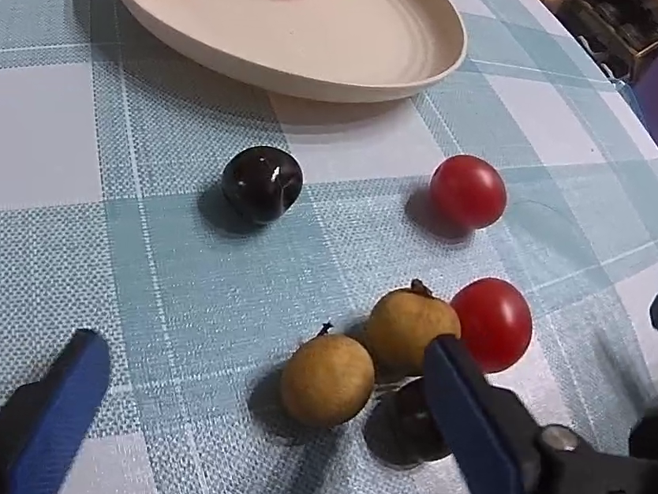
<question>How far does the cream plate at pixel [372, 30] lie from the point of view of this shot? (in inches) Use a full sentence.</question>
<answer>The range from the camera to the cream plate at pixel [372, 30] is 10.9 inches.</answer>
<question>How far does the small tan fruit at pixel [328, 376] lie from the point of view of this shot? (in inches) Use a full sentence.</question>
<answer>The range from the camera to the small tan fruit at pixel [328, 376] is 5.1 inches.</answer>
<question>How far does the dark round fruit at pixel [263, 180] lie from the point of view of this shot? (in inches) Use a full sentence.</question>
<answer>The range from the camera to the dark round fruit at pixel [263, 180] is 6.6 inches.</answer>
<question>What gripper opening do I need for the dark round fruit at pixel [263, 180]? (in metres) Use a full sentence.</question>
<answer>The estimated width of the dark round fruit at pixel [263, 180] is 0.028 metres.</answer>
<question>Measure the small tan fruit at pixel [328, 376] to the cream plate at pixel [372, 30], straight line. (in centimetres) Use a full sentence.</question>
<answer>The segment joining the small tan fruit at pixel [328, 376] and the cream plate at pixel [372, 30] has a length of 21.9 centimetres.</answer>
